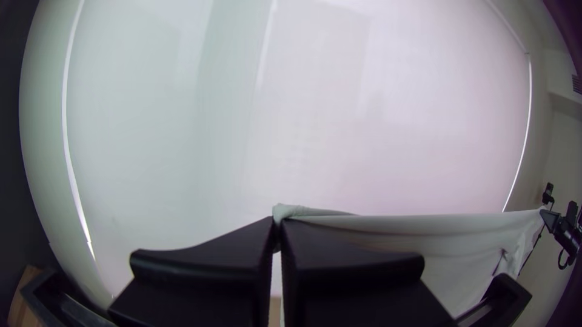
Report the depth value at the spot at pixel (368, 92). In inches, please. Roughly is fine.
About 15 in.
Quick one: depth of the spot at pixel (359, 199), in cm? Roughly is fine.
About 44 cm.
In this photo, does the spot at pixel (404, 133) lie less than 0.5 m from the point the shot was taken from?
Yes.
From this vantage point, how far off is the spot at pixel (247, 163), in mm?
About 417 mm.
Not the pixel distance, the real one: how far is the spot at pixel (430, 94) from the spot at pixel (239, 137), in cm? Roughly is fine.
About 45 cm.
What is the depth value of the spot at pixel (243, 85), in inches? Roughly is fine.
About 15 in.
